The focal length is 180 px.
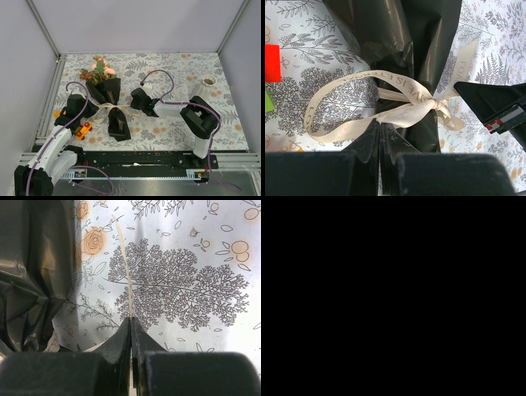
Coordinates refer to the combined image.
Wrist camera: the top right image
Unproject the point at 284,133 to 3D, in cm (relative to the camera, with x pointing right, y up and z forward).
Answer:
(-12.7, -4.0, 19.1)

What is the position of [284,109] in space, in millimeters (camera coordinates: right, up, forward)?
(-126, -13, 189)

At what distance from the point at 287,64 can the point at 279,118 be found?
6.1 cm

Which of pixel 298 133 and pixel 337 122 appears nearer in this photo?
pixel 298 133

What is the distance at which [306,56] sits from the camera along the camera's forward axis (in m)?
0.198

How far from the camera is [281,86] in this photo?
0.609 feet

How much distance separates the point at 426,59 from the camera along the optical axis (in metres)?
0.184

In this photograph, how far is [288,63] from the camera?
18.8cm

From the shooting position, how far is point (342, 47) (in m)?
0.221

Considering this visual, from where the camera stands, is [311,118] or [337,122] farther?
[337,122]

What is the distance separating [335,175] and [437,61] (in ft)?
0.581

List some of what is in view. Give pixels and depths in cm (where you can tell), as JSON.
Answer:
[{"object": "bouquet", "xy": [395, 32], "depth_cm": 15.6}, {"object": "cream printed ribbon", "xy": [402, 87]}]

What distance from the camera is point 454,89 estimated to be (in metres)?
0.306

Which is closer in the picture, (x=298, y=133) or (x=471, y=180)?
(x=471, y=180)

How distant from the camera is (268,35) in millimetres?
176

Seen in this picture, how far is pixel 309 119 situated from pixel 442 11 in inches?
7.31

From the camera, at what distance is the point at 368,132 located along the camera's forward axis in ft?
0.341

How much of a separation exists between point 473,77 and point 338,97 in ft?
0.978
